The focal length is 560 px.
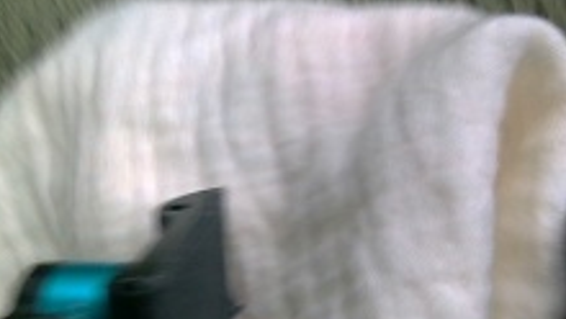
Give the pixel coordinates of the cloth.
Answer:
(340, 243)

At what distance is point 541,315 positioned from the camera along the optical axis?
94mm

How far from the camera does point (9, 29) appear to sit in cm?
17.8

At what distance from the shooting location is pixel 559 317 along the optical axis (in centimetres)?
9.4

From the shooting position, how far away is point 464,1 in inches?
6.61

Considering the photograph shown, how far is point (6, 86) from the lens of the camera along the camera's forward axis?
0.171 meters
